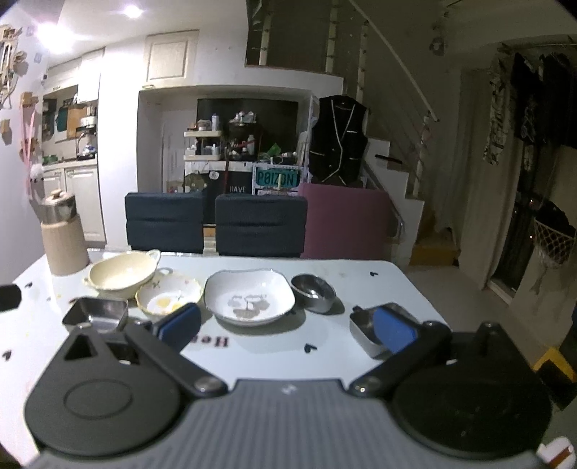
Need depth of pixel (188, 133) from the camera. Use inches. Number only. 81.2
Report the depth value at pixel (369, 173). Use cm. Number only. 218.7
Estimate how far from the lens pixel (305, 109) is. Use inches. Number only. 83.6
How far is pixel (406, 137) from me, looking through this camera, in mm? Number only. 2100
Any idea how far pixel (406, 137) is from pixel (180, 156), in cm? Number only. 221.3
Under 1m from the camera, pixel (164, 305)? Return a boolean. true
